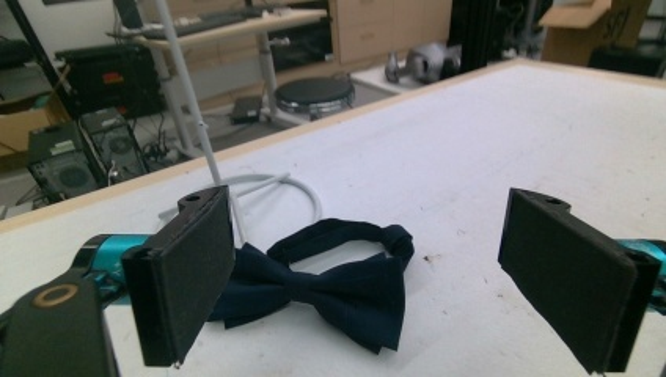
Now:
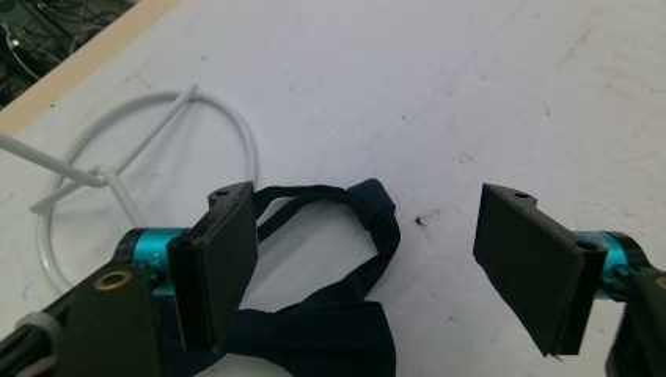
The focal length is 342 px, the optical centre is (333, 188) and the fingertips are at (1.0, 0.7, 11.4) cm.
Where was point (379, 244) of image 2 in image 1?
[398, 255]
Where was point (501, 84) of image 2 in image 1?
[485, 201]
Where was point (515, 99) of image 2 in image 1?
[494, 209]
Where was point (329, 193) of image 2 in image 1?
[368, 229]
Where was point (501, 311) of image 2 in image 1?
[482, 313]
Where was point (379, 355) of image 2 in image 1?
[389, 305]
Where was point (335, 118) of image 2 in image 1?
[376, 203]
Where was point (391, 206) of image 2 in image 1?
[409, 236]
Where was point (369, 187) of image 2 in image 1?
[396, 228]
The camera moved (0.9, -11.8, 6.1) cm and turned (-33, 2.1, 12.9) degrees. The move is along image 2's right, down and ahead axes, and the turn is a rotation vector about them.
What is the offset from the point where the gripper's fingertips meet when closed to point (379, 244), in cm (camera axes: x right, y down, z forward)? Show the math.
In image 1: (398, 255)
Lens distortion: small
Without the rotation = (398, 255) rotated by (33, -2.1, -12.9) degrees = (379, 36)
Parallax in y = 36 − 244 = -208 px
Pixels from centre = 36 − 188 = -152 px
Depth = (focal length × move down − pixels from centre × move ahead) ÷ parallax = (342 × (-11.8) − (-152) × 6.1) ÷ (-208) = (-4035.6 − (-927.2)) ÷ (-208) = -3108.4 ÷ (-208) = 14.9 cm
Right of the camera = (x − centre x) × depth ÷ focal length = (379 − 333) × 14.9 ÷ 342 = 2.0 cm
Down from the camera = (y − centre y) × depth ÷ focal length = (244 − 188) × 14.9 ÷ 342 = 2.4 cm
Offset = (right, down, depth) − fingertips = (2.0, 2.4, 14.9) − (1.0, 0.7, 11.4) = (1.0, 1.7, 3.5) cm
Would closing now pinch that exact spot? no
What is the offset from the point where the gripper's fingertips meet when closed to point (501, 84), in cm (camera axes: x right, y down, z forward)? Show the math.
In image 1: (485, 201)
Lens distortion: small
Without the rotation = (485, 201) rotated by (33, -2.1, -12.9) degrees = (472, -56)
Parallax in y = -56 − 84 = -140 px
Pixels from centre = -56 − 188 = -244 px
Depth = (focal length × move down − pixels from centre × move ahead) ÷ parallax = (342 × (-11.8) − (-244) × 6.1) ÷ (-140) = (-4035.6 − (-1488.4)) ÷ (-140) = -2547.2 ÷ (-140) = 18.2 cm
Right of the camera = (x − centre x) × depth ÷ focal length = (501 − 333) × 18.2 ÷ 342 = 8.9 cm
Down from the camera = (y − centre y) × depth ÷ focal length = (84 − 188) × 18.2 ÷ 342 = -5.5 cm
Offset = (right, down, depth) − fingertips = (8.9, -5.5, 18.2) − (1.0, 0.7, 11.4) = (7.9, -6.2, 6.8) cm
Would closing now pinch that exact spot? no
